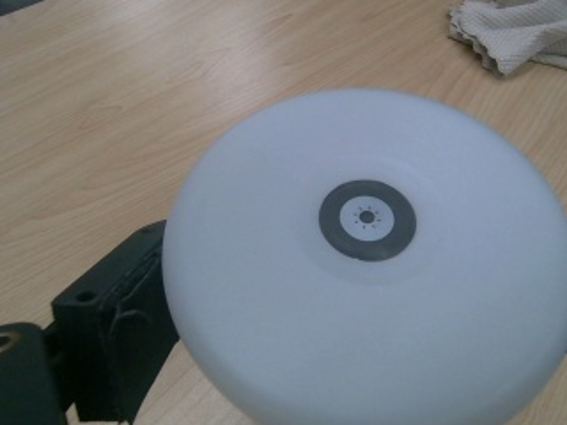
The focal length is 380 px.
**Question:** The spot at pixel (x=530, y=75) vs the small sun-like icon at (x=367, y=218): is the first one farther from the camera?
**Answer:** yes

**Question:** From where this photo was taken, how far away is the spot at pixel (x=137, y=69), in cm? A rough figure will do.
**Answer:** 30

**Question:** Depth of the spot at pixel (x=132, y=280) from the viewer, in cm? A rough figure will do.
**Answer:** 7

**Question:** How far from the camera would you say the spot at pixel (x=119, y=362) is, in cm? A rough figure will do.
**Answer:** 7

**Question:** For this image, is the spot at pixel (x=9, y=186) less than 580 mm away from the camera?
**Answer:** yes

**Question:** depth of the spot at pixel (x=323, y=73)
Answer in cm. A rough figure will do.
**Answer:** 29

